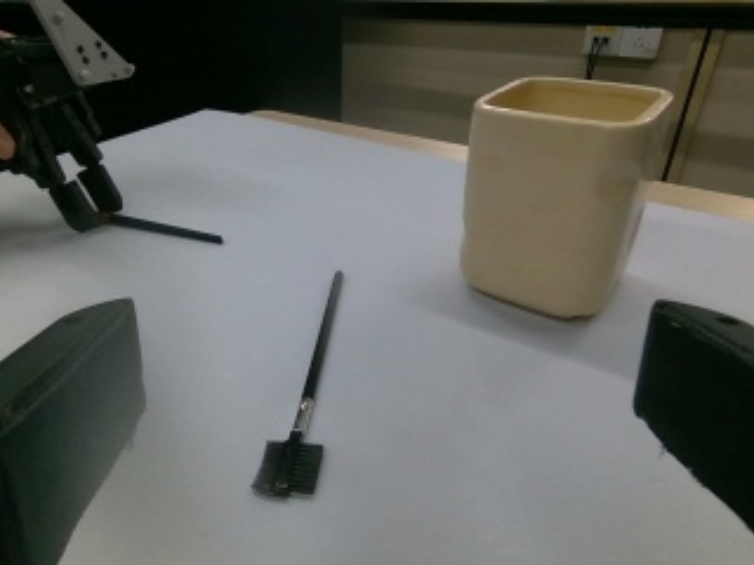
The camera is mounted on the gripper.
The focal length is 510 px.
Jaw opening for the cup at (564, 133)? Reply in plain English. The physical width of the cup at (564, 133) comes out to 8 cm.
Could you tell me how long the cup at (564, 133) is in the real world? Reply in plain English. The object referred to as the cup at (564, 133) is roughly 13 cm long.
